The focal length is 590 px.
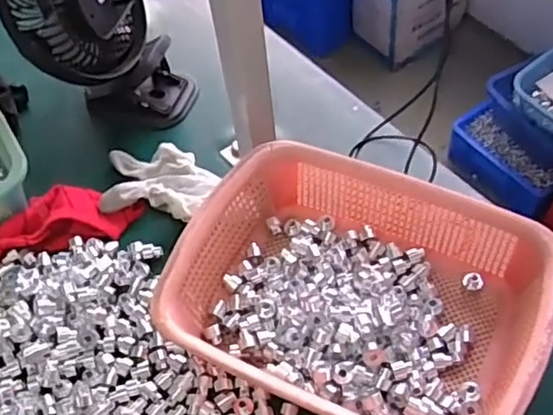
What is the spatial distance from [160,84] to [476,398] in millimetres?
487

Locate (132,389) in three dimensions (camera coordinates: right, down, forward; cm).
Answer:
(-12.1, 15.5, 49.1)

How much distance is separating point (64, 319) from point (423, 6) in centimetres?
137.3

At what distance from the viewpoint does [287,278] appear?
52.6 centimetres

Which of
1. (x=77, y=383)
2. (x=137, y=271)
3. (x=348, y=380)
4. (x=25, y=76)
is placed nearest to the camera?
(x=348, y=380)

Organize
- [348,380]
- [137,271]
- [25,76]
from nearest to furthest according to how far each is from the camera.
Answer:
[348,380]
[137,271]
[25,76]

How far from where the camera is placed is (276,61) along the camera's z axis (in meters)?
0.74

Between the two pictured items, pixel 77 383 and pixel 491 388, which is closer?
pixel 491 388

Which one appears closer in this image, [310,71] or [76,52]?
[76,52]

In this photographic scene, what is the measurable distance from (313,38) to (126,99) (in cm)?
122.0

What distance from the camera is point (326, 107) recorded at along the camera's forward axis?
0.72m

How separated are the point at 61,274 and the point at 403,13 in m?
1.27

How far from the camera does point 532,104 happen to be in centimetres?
130.3

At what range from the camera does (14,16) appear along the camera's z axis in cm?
59.7

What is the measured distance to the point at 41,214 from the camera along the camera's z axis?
0.60 meters

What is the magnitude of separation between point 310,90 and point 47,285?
0.37 meters

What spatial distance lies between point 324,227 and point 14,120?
0.39 meters

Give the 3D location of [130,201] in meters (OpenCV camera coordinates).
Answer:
(-0.143, -0.002, 0.603)

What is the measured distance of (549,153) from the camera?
1.31m

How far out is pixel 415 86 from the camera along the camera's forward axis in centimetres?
171.6

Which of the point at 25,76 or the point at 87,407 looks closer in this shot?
the point at 87,407

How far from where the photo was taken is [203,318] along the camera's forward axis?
0.52 metres

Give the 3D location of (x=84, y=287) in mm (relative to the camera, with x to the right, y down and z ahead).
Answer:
(-175, 75, 547)
